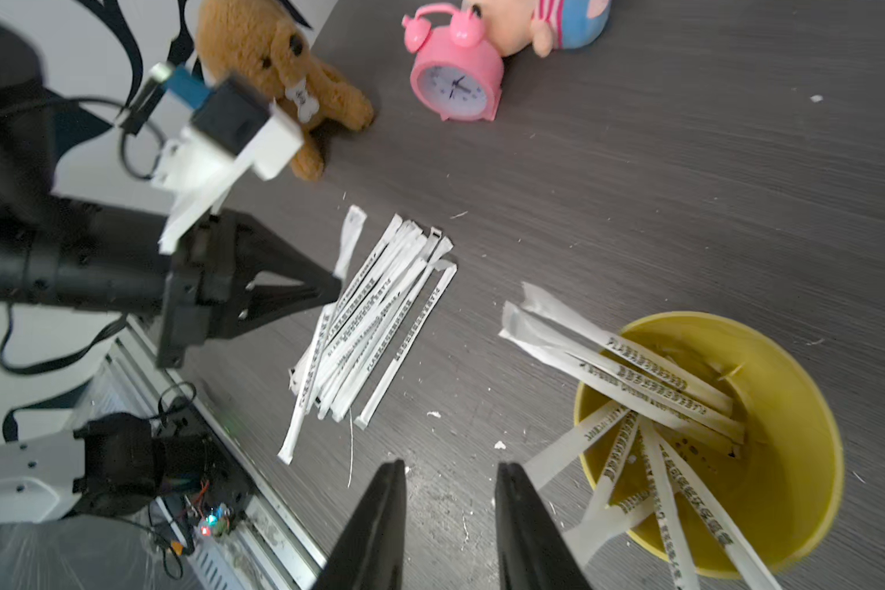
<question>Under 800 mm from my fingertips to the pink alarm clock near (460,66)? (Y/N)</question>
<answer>Y</answer>
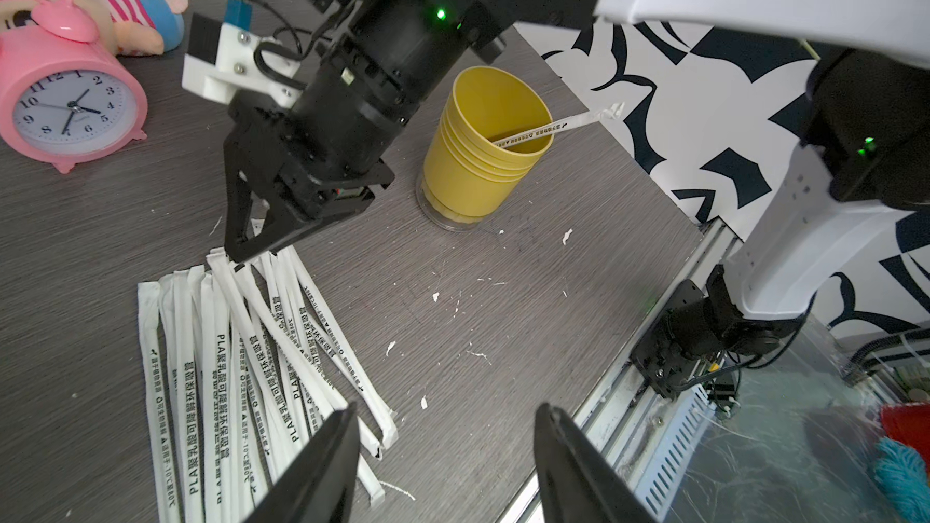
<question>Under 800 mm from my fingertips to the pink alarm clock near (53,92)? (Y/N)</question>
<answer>Y</answer>
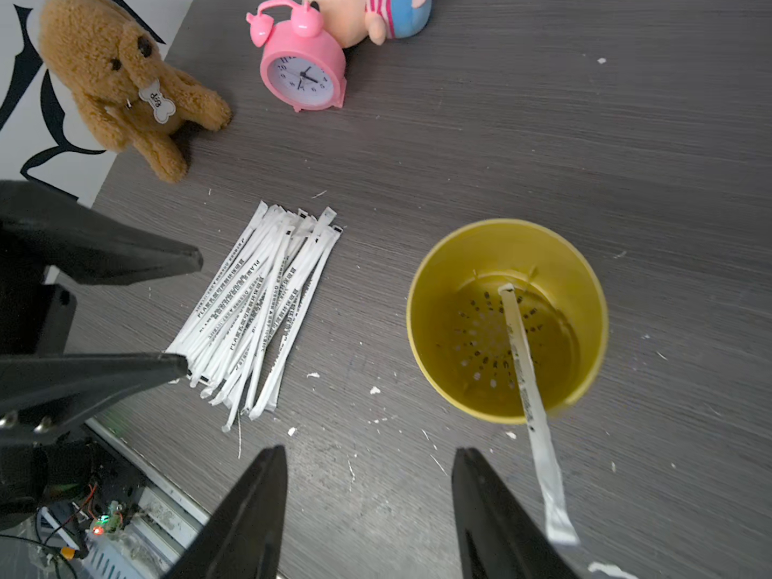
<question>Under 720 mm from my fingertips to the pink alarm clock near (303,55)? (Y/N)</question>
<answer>Y</answer>
